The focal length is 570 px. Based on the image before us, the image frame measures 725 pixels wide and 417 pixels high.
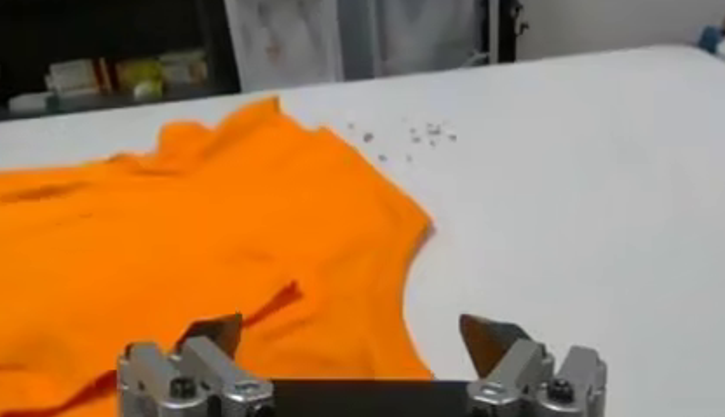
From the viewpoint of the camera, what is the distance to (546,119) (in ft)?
1.575

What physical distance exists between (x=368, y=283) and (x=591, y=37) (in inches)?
76.32

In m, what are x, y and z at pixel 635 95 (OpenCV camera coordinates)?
(0.234, -0.098, 0.504)

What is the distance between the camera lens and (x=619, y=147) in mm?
424

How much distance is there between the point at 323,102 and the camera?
0.569m

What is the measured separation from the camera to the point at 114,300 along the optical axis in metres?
0.316

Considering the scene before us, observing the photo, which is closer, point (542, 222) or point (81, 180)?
point (542, 222)

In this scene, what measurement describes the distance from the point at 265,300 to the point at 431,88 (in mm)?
340

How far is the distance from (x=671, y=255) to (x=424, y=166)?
0.571 feet

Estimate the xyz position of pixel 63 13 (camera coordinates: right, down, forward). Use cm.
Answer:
(-100.4, -65.4, 182.4)

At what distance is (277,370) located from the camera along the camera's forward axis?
0.260m

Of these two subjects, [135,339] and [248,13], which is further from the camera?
[248,13]

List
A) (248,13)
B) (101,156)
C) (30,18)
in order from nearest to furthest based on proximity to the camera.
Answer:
(101,156) → (248,13) → (30,18)

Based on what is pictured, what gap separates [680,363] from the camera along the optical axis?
251 mm

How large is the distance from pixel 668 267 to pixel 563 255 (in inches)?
1.98

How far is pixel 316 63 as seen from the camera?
1611 millimetres

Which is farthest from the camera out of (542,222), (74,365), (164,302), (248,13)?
(248,13)

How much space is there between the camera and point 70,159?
50.9cm

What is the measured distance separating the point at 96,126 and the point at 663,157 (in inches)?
20.37

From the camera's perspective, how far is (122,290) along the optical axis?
32.4 cm

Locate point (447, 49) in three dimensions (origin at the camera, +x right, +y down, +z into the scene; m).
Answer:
(0.287, -0.545, 1.965)

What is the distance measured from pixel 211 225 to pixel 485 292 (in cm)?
18.3

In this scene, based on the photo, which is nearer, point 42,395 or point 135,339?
point 42,395
